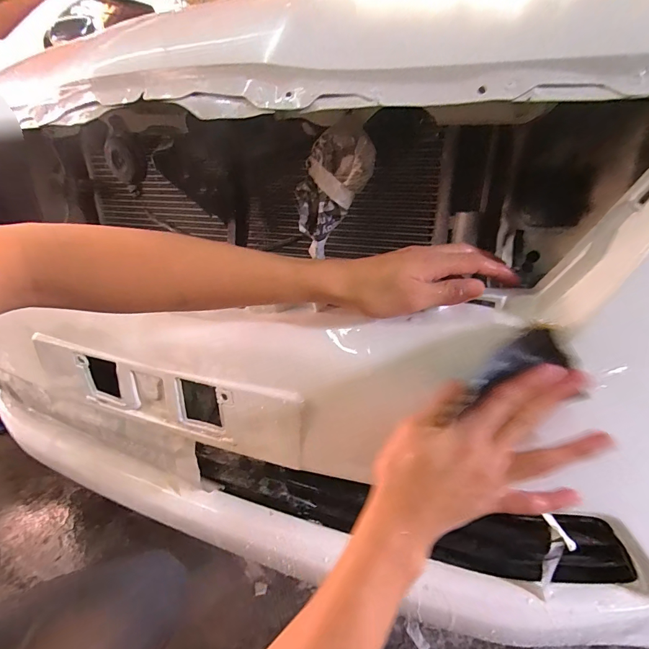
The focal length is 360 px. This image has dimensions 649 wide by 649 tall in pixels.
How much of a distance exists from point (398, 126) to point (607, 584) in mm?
545

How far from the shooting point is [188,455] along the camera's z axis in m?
0.469

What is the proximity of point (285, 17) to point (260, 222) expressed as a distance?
244 millimetres

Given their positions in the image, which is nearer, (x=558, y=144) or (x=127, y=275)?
(x=127, y=275)

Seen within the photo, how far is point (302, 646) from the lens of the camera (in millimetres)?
236

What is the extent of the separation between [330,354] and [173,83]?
11.28 inches

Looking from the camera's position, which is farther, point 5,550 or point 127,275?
point 5,550

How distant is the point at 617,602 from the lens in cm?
37.8

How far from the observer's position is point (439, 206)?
17.67 inches

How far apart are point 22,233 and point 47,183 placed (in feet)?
2.046

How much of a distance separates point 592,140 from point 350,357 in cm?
34.0

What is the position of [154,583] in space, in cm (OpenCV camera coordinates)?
(-23.0, 34.9, 48.2)

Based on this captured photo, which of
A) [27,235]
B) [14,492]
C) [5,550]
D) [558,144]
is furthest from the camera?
[14,492]

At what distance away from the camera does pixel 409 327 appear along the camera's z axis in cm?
31.3

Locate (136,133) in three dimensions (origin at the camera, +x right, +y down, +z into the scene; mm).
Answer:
(-276, -281, 525)

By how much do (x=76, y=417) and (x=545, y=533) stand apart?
0.626 metres

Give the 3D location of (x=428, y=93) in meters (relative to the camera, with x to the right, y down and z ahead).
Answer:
(0.082, -0.181, 0.281)

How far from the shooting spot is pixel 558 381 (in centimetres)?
26.7

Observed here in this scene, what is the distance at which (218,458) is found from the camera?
450 mm

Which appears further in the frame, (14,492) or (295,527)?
(14,492)

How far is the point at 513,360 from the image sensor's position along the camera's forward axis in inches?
10.79

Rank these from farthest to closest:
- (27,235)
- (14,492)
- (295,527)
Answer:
(14,492)
(295,527)
(27,235)

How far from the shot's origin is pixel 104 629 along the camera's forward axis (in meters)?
0.437
